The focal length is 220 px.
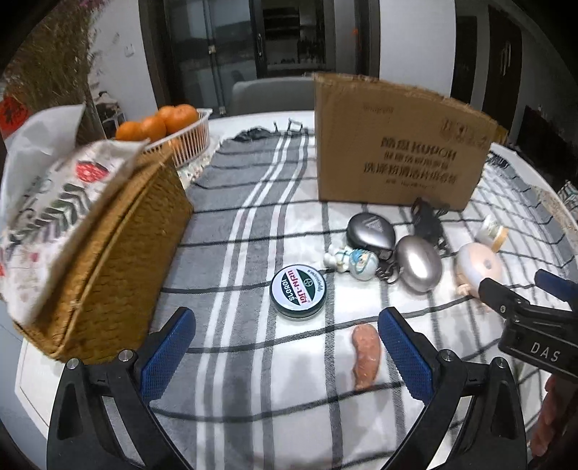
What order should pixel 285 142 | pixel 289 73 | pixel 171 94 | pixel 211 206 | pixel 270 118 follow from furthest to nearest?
pixel 289 73, pixel 171 94, pixel 270 118, pixel 285 142, pixel 211 206

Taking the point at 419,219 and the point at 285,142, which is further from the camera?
the point at 285,142

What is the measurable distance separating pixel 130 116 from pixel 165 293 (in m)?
1.839

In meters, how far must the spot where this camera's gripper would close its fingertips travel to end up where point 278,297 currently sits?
0.047

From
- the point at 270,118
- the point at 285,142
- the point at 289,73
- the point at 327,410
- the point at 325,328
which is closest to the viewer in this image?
the point at 327,410

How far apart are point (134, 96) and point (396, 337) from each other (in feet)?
6.396

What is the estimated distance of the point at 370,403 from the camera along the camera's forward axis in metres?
0.128

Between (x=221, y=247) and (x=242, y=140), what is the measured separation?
30.6 cm

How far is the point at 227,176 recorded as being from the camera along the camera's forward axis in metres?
0.341

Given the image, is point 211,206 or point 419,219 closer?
point 419,219

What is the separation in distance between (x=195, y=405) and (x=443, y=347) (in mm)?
214

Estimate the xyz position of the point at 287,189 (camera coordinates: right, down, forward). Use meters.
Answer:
(0.001, -0.078, 0.303)

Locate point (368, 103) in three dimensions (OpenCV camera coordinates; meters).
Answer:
(0.080, -0.139, 0.174)

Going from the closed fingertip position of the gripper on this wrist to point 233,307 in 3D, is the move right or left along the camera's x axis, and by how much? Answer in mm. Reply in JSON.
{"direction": "left", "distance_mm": 48}

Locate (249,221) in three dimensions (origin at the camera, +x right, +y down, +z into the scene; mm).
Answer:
(-45, -30, 265)

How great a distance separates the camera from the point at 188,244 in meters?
0.247

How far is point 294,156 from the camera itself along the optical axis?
37.0cm

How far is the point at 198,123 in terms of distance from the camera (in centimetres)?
36.4

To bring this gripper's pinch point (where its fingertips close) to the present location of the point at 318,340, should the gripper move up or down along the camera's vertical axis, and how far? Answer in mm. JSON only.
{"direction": "down", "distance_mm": 41}

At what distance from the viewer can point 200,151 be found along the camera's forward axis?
0.415 metres

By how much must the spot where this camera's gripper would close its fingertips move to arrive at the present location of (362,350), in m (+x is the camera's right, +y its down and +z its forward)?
(0.058, 0.045, 0.019)

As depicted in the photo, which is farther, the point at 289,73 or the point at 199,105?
the point at 289,73

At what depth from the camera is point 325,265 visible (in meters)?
0.210

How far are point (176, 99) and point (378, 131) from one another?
174.7 cm

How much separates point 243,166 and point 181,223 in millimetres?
161

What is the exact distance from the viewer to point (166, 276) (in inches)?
8.53

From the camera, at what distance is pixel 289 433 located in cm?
11.8
